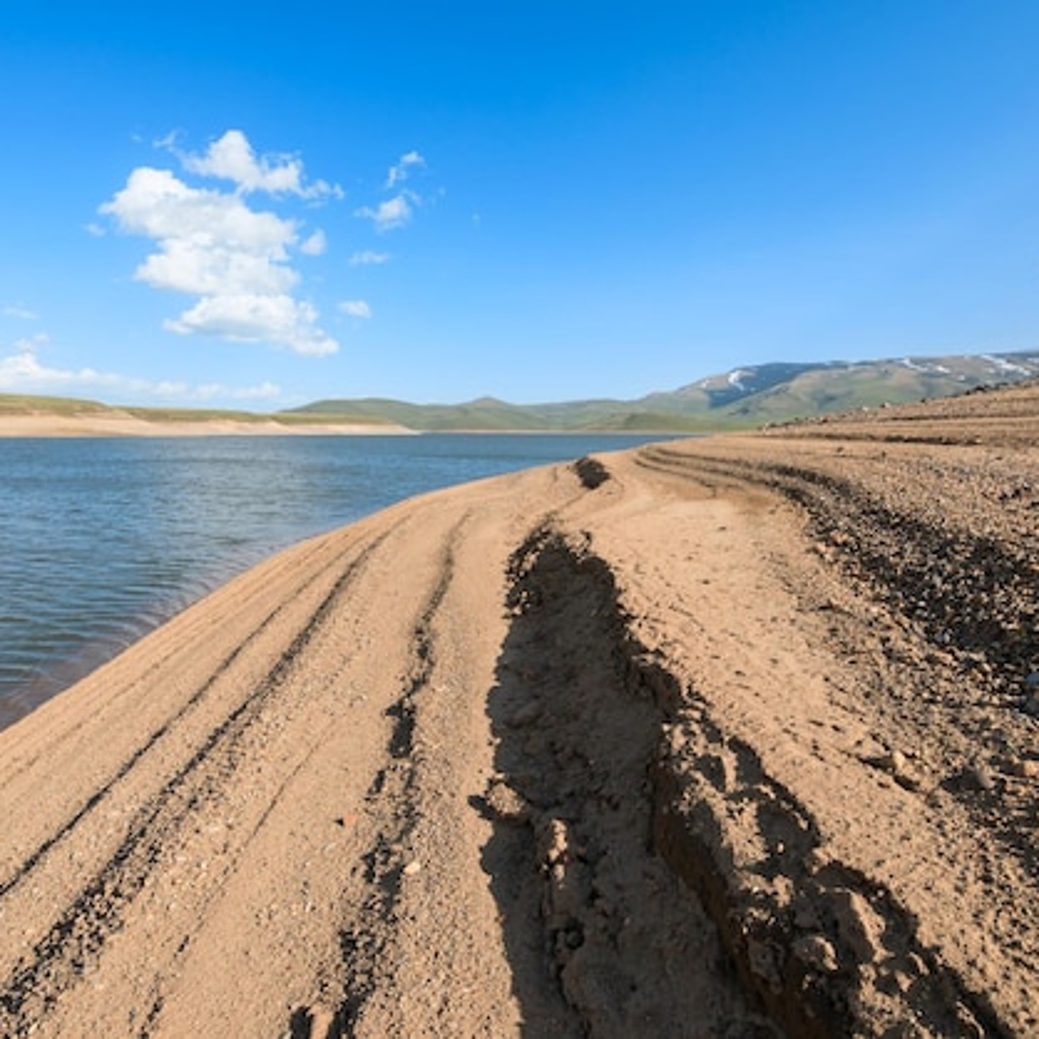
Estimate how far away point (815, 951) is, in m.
3.504
